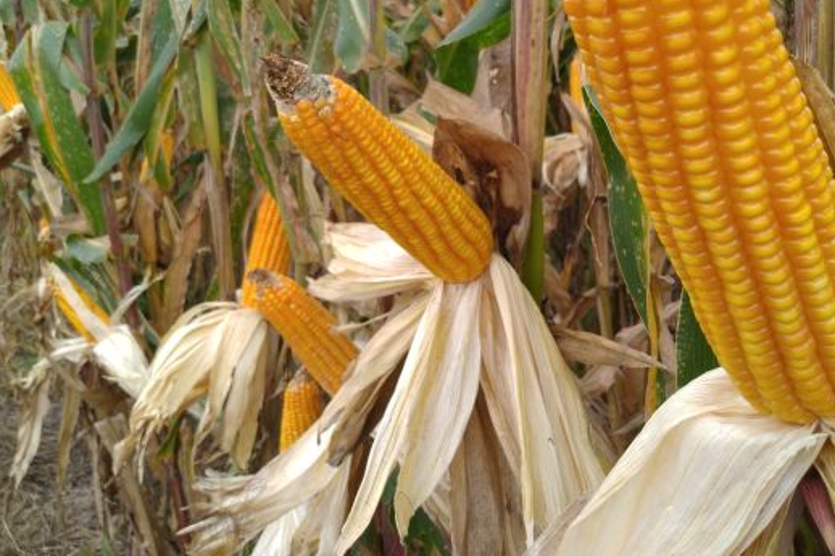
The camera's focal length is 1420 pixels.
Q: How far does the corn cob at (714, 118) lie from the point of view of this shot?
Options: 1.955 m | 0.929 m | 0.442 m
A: 0.442 m
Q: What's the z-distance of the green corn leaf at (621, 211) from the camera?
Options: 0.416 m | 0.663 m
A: 0.663 m
